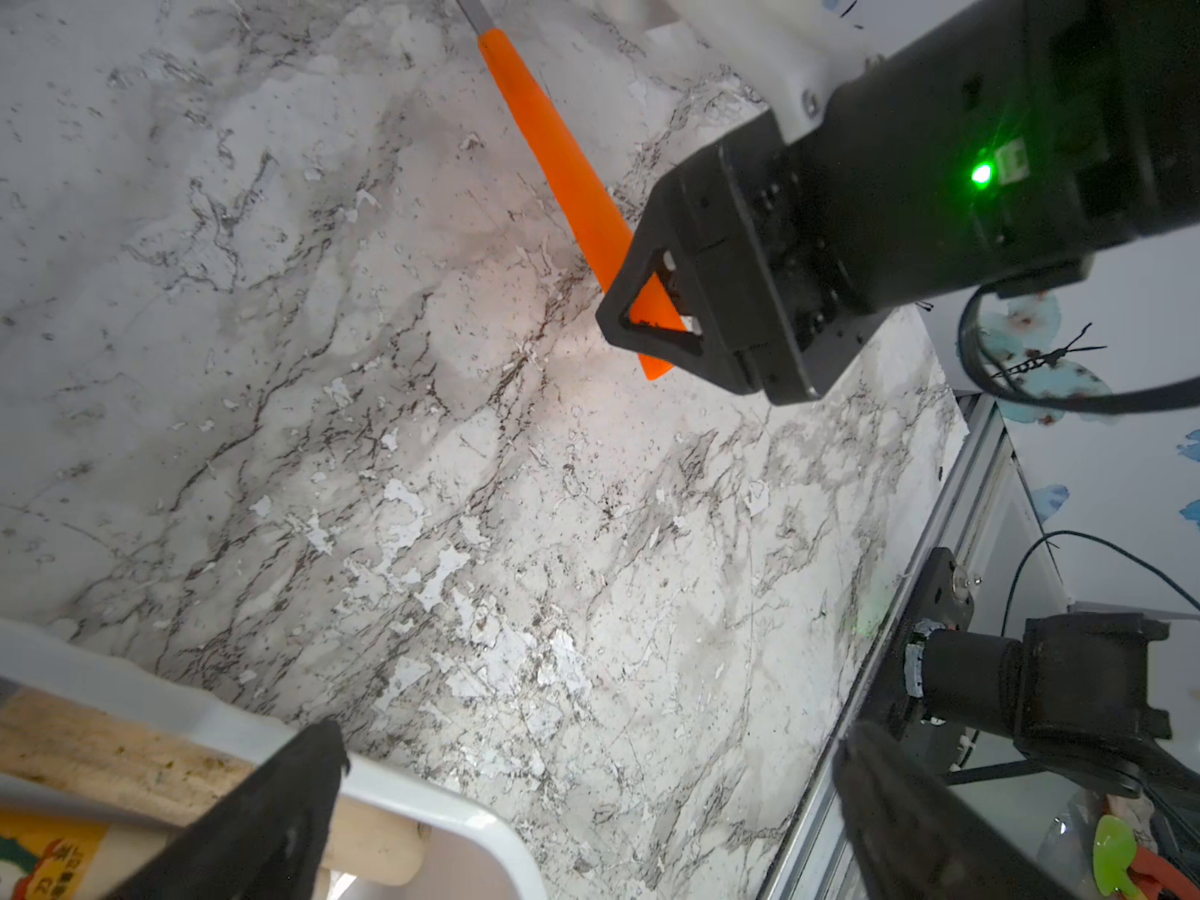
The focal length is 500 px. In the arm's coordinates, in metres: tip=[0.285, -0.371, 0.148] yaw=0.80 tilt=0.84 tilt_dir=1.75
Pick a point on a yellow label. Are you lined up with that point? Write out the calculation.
Yellow label: pixel (37, 867)
Where the gripper would land if lowered straight down: (402, 642)
Gap right in the picture ≈ -0.095 m
Gap up in the picture ≈ -0.042 m
Picture right, in the arm's axes = (cos(yaw), sin(yaw)) = (cos(0.80), sin(0.80)) = (0.697, 0.717)
Picture up, in the arm's axes = (-sin(yaw), cos(yaw)) = (-0.717, 0.697)
Move = gap right × picture right + gap up × picture up = -0.095 × (0.697, 0.717) + (-0.042) × (-0.717, 0.697) = (-0.036, -0.097) m
New position = tip + move = (0.285, -0.371) + (-0.036, -0.097) = (0.249, -0.468) m
Length of the move = √((-0.036)² + (-0.097)²) = 0.103 m
Lined up (within 0.02 m)? 0.103 ≥ 0.02, so no
